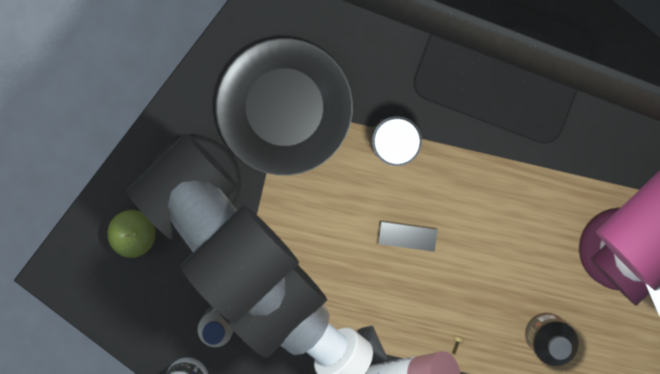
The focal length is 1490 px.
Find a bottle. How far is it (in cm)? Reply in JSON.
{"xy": [552, 339], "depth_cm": 198.7}
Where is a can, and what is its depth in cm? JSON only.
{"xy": [395, 140], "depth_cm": 197.2}
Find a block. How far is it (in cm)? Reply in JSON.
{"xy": [407, 235], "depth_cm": 206.5}
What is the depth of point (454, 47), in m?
2.079
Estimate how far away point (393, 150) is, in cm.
197.3
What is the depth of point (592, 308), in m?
2.106
